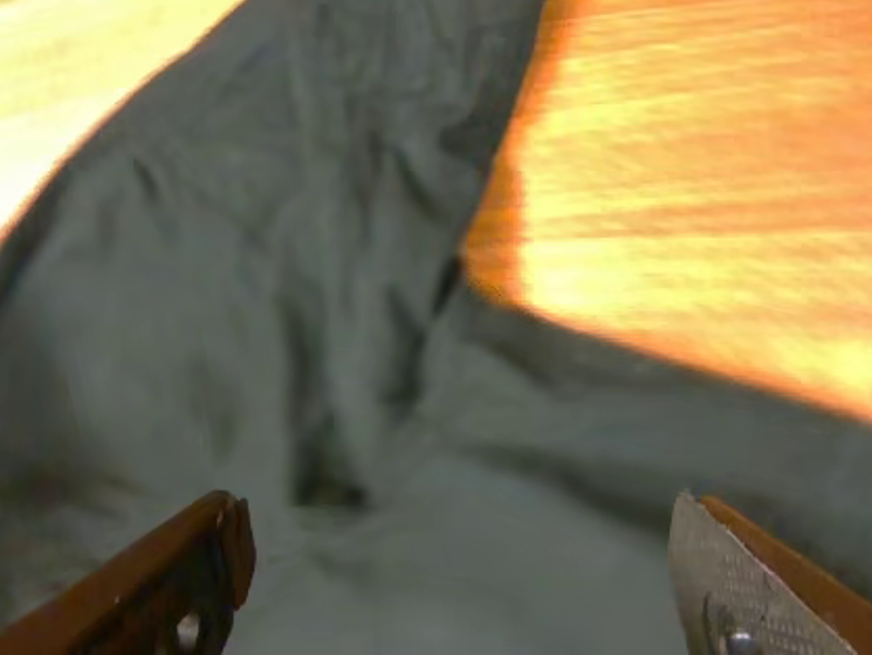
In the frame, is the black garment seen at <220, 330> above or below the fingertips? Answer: above
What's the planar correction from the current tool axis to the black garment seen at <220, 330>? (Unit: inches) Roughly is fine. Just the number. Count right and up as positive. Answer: -5, -4
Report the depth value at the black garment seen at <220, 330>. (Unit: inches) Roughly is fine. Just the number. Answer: 15
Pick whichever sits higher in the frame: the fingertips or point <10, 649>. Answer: the fingertips
